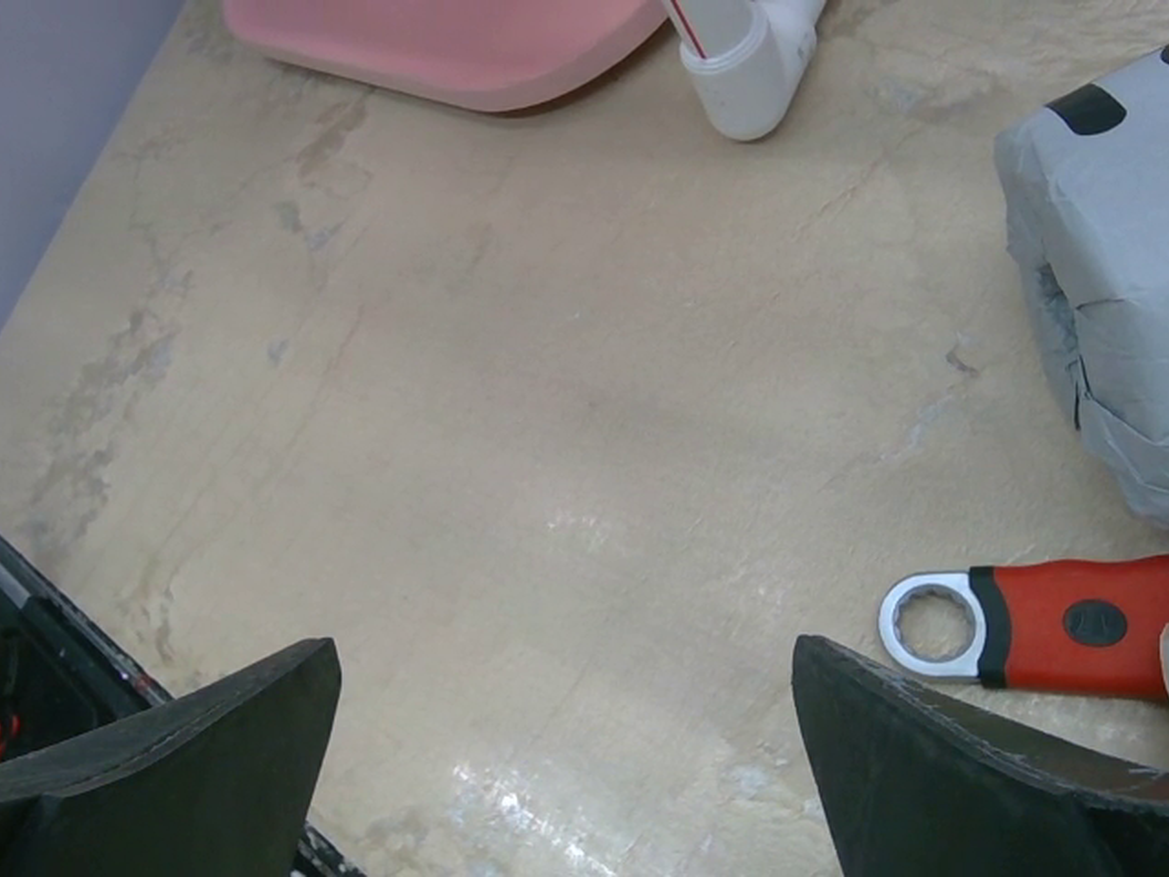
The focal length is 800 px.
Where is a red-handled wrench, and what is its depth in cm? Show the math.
Position in the image: (1071, 616)
Edges: (1067, 691), (1078, 562)
Apparent size = √((1078 - 1067)² + (691 - 562)²) = 129 px
Real size ≈ 3.5 cm
Depth = focal length × real size / apparent size = 800 × 3.5 / 129 = 21.7 cm
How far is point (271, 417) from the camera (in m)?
0.423
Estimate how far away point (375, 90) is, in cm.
47.7
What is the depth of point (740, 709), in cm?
25.8
